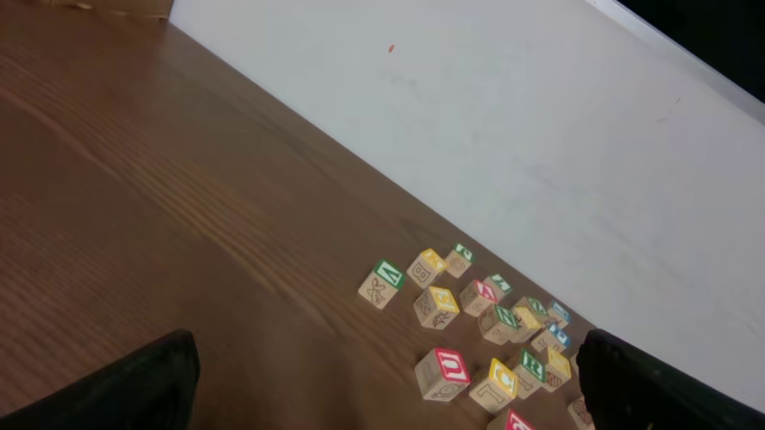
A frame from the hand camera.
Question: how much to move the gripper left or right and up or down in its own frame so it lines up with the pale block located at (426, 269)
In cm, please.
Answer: The sideways and vertical offset from the gripper's axis to the pale block located at (426, 269) is 5 centimeters to the right and 17 centimeters down.

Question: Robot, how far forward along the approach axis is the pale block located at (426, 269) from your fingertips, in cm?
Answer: For the fingertips to be even with the pale block located at (426, 269), the arm must advance 29 centimeters.

